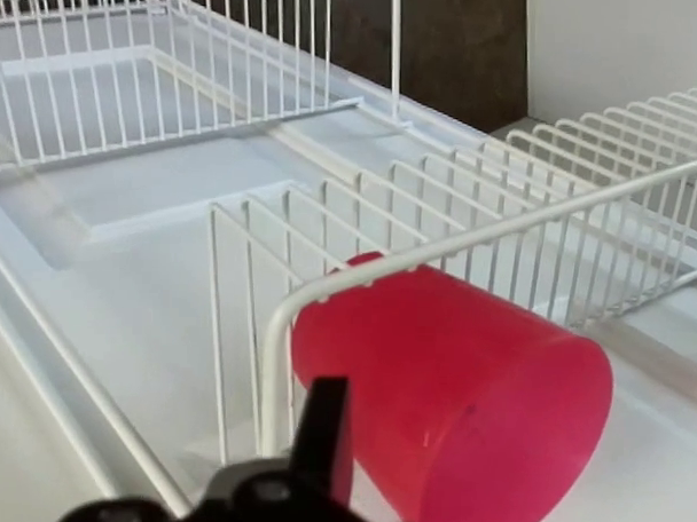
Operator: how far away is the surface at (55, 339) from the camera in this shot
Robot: 14.9 inches
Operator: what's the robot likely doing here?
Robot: It seems to be handling a cup at a white wire rack, either placing it or picking it up.
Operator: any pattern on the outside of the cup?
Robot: No, it looks smooth and plain, with no printed pattern.
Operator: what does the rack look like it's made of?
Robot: white coated metal wire
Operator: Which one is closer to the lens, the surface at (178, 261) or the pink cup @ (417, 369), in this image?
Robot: the pink cup @ (417, 369)
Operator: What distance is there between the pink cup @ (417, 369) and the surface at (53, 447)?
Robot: 6.9 inches
